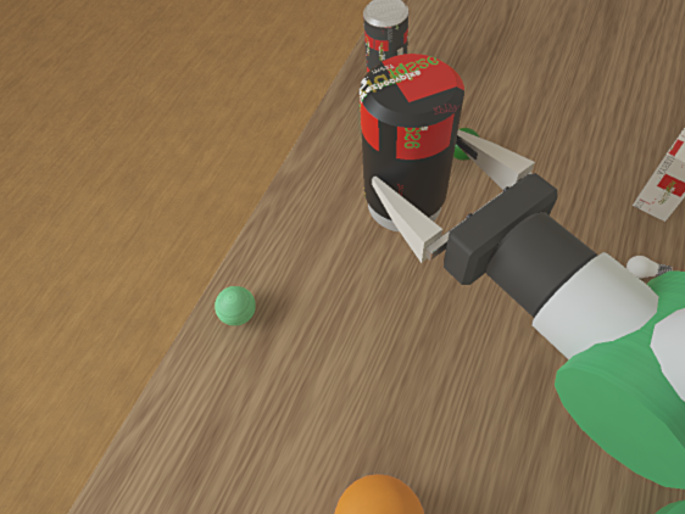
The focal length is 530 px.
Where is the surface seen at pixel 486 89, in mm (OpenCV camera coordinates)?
(197, -228, 718)

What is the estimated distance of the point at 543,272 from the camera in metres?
0.32

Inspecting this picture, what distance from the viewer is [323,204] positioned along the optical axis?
2.127ft

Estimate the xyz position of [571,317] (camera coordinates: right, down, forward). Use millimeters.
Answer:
(131, 34, 303)

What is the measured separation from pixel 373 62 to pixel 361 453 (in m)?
0.46

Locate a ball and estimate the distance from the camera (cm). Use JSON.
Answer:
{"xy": [235, 306], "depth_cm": 54.5}

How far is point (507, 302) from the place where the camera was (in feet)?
1.85

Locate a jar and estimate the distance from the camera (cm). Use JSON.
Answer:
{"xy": [410, 132], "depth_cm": 33.4}

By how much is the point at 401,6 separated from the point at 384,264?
301 millimetres

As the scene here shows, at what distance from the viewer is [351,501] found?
1.393 feet

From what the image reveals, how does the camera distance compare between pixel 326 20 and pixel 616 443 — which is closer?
pixel 616 443

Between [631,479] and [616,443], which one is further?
[631,479]

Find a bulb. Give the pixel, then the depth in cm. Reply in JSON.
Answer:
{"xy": [646, 267], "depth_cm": 54.5}

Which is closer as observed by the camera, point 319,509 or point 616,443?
point 616,443

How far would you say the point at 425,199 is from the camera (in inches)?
15.65

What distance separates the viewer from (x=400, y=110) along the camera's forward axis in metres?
0.33

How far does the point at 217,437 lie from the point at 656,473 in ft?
1.24

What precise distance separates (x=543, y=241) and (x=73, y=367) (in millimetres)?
1267

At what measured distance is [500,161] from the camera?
375mm

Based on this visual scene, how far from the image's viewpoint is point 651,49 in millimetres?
727
